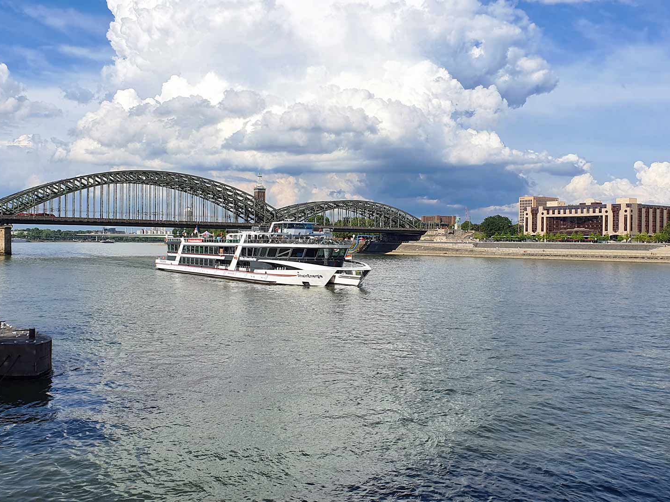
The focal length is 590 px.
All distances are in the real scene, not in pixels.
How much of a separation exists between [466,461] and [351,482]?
375 centimetres

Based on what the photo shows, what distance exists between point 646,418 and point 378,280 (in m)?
57.6

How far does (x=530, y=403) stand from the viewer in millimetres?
23167

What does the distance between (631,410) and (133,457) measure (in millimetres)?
17910

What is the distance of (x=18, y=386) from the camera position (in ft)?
76.7

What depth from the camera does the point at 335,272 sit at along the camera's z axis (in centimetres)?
6598

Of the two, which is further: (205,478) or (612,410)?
(612,410)

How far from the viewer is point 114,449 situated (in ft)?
58.2

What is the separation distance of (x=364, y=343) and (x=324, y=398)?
11506mm

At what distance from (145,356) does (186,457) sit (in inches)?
527

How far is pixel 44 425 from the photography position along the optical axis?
19.5 m

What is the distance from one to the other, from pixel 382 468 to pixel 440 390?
834 cm

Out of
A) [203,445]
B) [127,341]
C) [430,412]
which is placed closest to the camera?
[203,445]

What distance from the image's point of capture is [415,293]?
2413 inches

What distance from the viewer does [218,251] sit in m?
78.8

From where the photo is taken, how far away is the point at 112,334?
35332 mm

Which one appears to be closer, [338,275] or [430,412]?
[430,412]

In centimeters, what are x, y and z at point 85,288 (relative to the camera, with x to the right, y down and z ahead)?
(-2630, 400, 6152)

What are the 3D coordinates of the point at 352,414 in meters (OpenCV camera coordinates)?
(0.62, 5.95, 21.50)

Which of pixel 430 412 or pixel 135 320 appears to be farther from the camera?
pixel 135 320

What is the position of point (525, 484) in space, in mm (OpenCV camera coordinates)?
(5167, 6328, 16252)

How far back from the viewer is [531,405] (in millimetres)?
22884

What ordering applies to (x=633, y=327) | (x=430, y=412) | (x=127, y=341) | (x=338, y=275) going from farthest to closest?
1. (x=338, y=275)
2. (x=633, y=327)
3. (x=127, y=341)
4. (x=430, y=412)
